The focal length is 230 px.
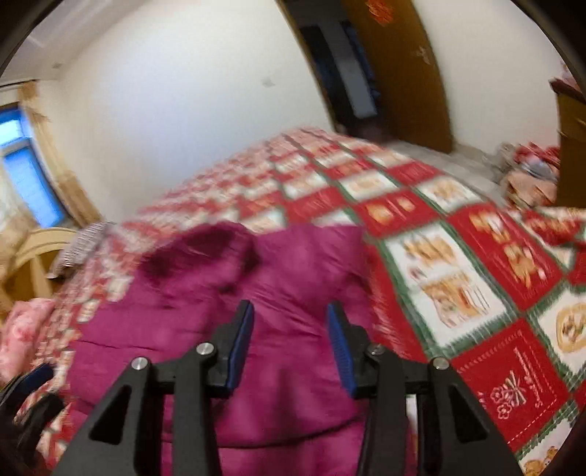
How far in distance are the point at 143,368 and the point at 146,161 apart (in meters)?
2.13

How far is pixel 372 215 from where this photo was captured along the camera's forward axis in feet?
0.87

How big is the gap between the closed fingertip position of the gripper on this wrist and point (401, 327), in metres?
0.09

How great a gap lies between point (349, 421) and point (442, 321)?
0.10m

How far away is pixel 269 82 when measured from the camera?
1528 millimetres

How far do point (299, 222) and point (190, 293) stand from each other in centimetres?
17.7

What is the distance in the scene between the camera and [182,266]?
309 millimetres

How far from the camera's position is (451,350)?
11.4 centimetres

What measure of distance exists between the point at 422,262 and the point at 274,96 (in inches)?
77.00

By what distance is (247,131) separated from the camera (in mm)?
1720

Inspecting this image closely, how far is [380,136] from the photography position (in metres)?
2.24

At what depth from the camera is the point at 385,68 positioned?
1.49 meters

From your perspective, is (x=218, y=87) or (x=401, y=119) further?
(x=401, y=119)

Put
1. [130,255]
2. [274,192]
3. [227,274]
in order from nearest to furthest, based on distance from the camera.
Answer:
[227,274] → [274,192] → [130,255]

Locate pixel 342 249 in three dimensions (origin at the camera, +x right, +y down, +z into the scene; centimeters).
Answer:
(4.6, -0.1, 18.4)

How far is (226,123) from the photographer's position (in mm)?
1643

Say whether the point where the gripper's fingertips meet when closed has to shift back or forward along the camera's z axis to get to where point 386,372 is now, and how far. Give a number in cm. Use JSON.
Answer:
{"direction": "back", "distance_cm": 6.8}

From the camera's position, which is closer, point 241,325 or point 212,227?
point 241,325

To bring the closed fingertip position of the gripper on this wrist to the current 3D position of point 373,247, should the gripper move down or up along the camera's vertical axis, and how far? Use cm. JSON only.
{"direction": "up", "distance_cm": 3.9}

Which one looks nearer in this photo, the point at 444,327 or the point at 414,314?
the point at 444,327

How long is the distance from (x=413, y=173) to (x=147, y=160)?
2.06 metres

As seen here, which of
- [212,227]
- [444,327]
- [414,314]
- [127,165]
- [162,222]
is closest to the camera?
[444,327]

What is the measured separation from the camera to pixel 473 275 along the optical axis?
14.4 cm

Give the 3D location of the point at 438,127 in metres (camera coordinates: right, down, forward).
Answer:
(1.283, -1.035, 1.368)

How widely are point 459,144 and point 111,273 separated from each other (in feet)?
7.59

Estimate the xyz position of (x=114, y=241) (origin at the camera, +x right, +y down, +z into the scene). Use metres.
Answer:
(-0.839, -0.043, 0.873)

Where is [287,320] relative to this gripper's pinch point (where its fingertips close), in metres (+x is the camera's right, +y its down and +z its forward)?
(0.000, 0.018, 0.041)
